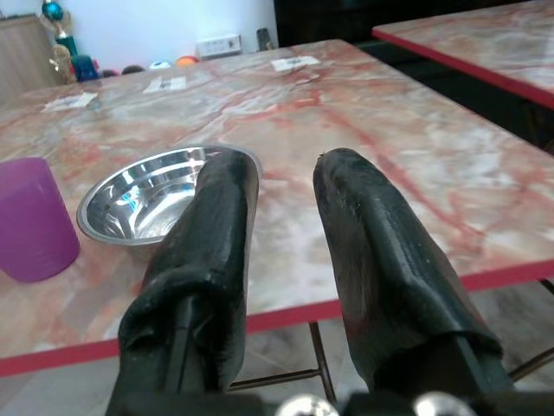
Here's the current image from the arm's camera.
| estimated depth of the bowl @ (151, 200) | 32.6 cm |
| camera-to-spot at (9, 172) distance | 27.2 cm |
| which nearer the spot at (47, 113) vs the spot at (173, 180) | the spot at (173, 180) |
